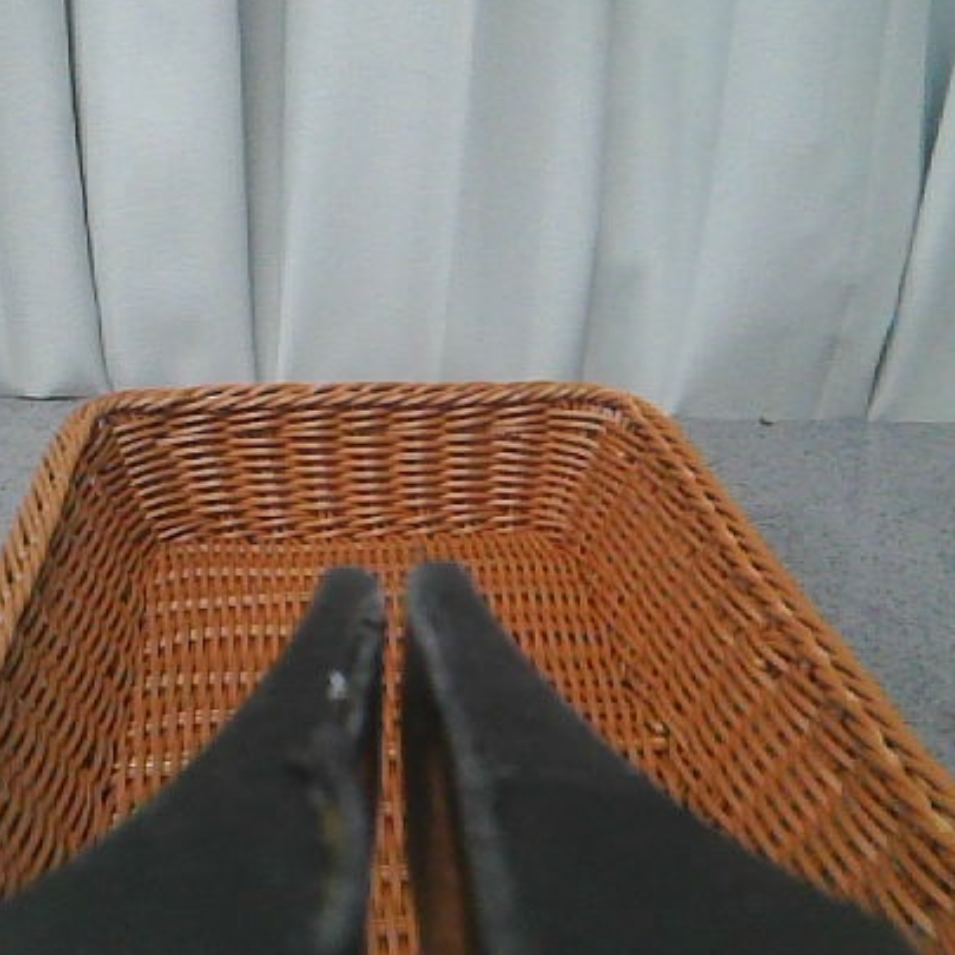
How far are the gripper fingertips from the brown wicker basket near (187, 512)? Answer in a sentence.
Right now, the brown wicker basket is 0.371 m from the gripper tips.
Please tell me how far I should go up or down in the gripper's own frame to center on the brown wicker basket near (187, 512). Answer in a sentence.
The gripper's vertical error to the brown wicker basket near (187, 512), expressed in its own frame, is 0.149 m down.
